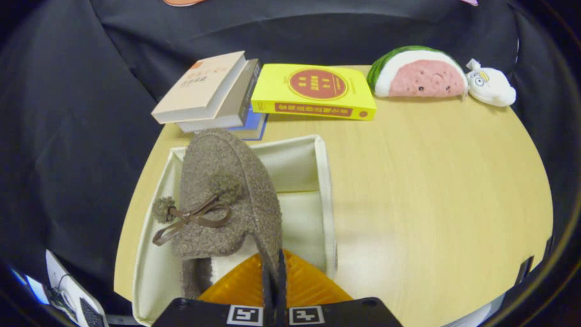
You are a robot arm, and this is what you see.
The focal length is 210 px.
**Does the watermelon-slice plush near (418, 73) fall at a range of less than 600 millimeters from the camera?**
yes

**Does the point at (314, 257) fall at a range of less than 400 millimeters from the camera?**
yes

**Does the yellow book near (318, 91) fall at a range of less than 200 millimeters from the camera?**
no

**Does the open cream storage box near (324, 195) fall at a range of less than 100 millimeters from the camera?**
no

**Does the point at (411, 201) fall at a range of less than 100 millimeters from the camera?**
no

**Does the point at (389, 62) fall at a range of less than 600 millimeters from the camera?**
yes

